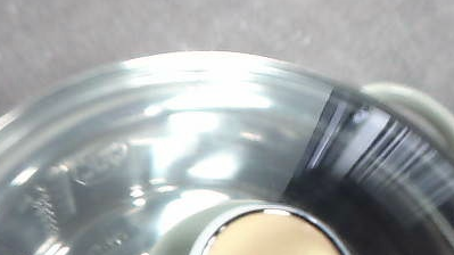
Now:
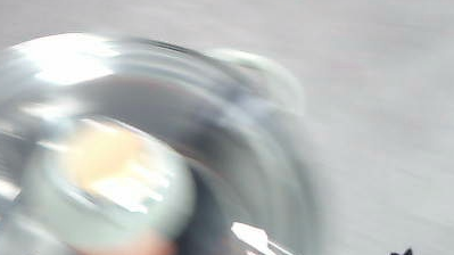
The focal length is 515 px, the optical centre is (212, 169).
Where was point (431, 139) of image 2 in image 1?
out of view
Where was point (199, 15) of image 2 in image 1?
[295, 34]
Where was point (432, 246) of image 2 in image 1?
out of view
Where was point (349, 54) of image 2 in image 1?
out of view
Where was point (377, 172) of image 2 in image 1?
out of view
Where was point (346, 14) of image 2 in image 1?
out of view
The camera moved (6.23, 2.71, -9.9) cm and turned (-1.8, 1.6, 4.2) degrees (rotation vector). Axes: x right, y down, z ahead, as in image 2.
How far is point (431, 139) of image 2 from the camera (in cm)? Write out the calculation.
Same point in image 1: out of view, so can't triangulate
Depth ≈ 50.8 cm
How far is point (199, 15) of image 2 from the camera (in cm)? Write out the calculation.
Same point in image 1: (295, 34)
Lens distortion: small
Corrected for the turn = (295, 34) rotated by (1.8, -1.6, -4.2) degrees = (270, 12)
Parallax in x = 270 − 199 = 71 px
Pixels from centre = 270 − 212 = 58 px
Depth = (focal length × move right − pixels from centre × move ahead) / parallax = (515 × 6.23 − 58 × (-9.9)) / 71 = (3208.45 − (-574.2)) / 71 = 3782.65 / 71 = 53.3 cm
